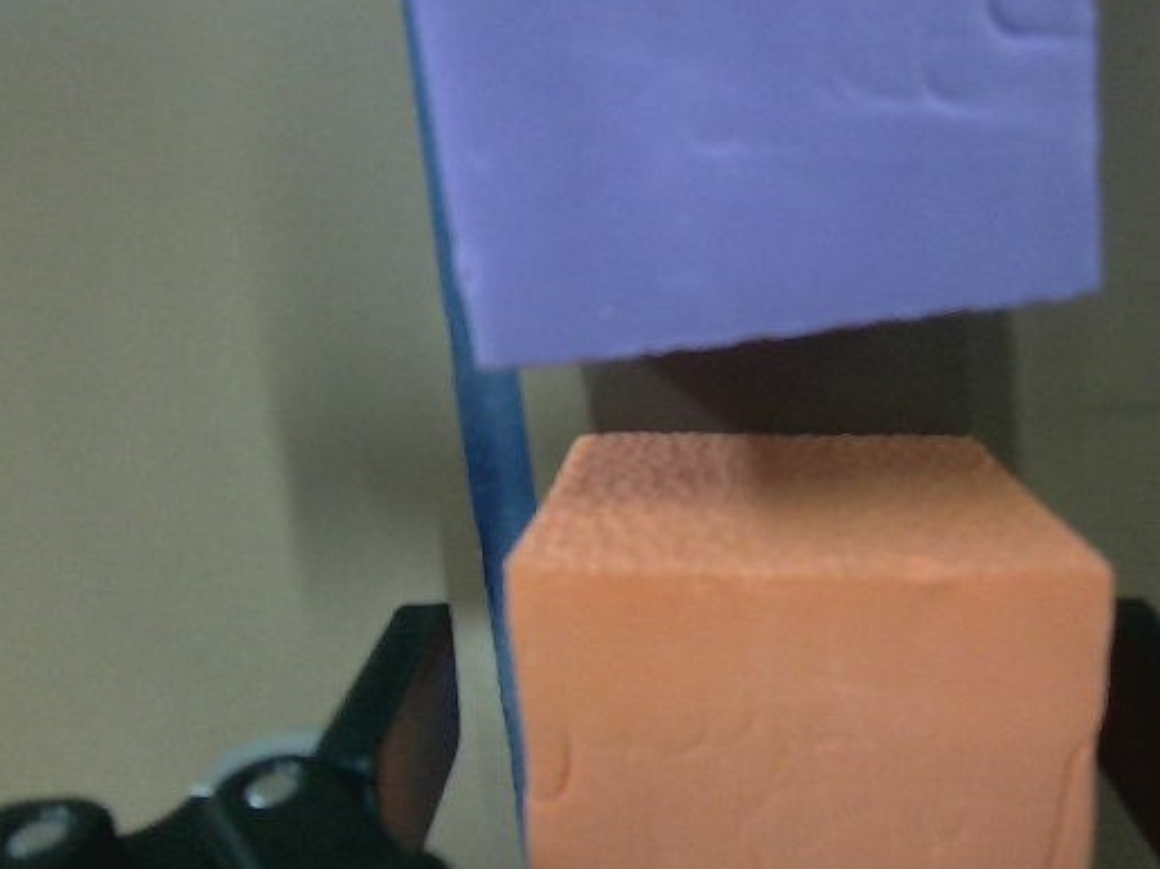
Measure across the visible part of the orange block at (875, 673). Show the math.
Actual size ≈ 5.9 cm
Edges: (517, 673), (1107, 673)
Apparent size = 1107 − 517 = 590 px
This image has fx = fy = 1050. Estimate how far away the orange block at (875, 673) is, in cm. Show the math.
Distance from the camera = focal length × actual size ÷ apparent size = 1050 × 5.9 ÷ 590 = 10.5 cm
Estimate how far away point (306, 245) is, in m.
0.16
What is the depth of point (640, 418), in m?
0.16
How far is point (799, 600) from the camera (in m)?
0.10
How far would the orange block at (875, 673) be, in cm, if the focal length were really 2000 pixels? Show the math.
Distance from the camera = focal length × actual size ÷ apparent size = 2000 × 5.9 ÷ 590 = 20.0 cm
